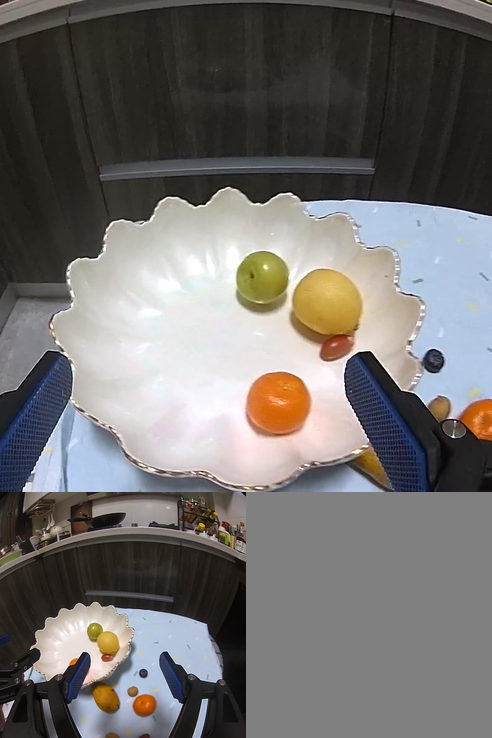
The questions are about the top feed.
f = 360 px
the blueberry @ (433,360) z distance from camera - 26 cm.
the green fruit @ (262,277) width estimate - 5 cm.
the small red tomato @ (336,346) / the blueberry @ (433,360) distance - 10 cm.
